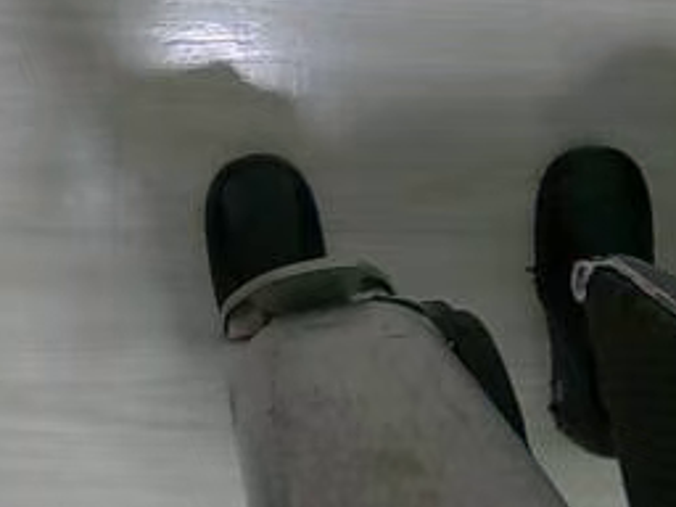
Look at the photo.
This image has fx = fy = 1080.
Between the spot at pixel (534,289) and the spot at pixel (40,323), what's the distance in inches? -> 12.6
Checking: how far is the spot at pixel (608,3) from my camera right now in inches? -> 26.7
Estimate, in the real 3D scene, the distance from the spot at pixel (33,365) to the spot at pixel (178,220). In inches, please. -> 5.3
